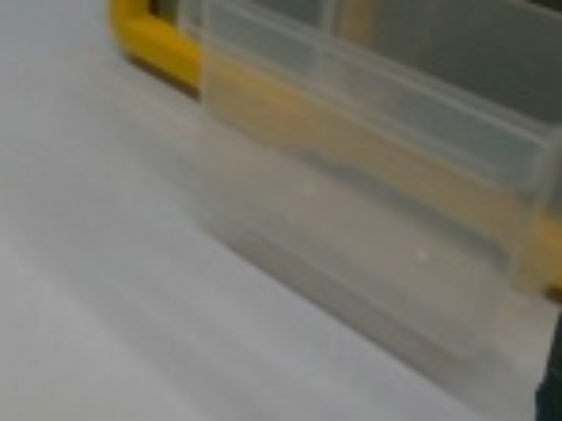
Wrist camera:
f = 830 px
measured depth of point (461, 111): 213mm
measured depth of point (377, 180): 248mm
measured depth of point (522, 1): 276mm
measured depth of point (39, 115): 387mm
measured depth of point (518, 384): 286mm
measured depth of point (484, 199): 229mm
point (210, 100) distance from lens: 278mm
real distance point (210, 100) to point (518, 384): 136mm
